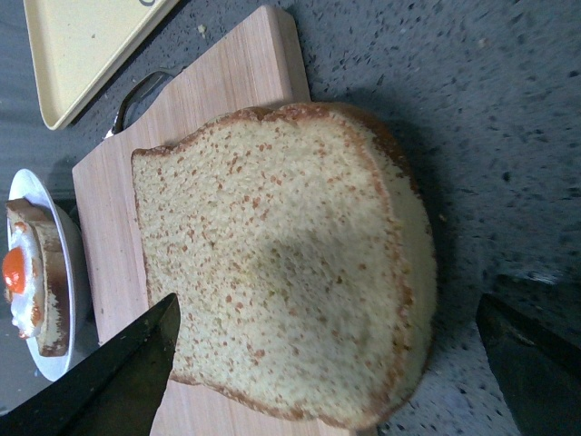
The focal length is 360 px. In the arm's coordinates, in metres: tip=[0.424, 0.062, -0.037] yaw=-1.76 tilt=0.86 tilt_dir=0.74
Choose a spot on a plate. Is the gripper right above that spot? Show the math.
Plate: at (27, 186)
Where the gripper would land: (326, 301)
Error right in the picture ≈ -0.354 m
Error up in the picture ≈ 0.038 m
Picture right, in the arm's axes = (cos(yaw), sin(yaw)) = (cos(-1.76), sin(-1.76)) = (-0.188, -0.982)
Picture up, in the arm's axes = (-sin(yaw), cos(yaw)) = (0.982, -0.188)
Move = error right × picture right + error up × picture up = -0.354 × (-0.188, -0.982) + 0.038 × (0.982, -0.188) = (0.104, 0.340) m
Target = tip + move = (0.424, 0.062) + (0.104, 0.340) = (0.528, 0.402) m
Length of the move = √(0.104² + 0.340²) = 0.356 m
Lined up (within 0.02 m)? 0.356 ≥ 0.02, so no
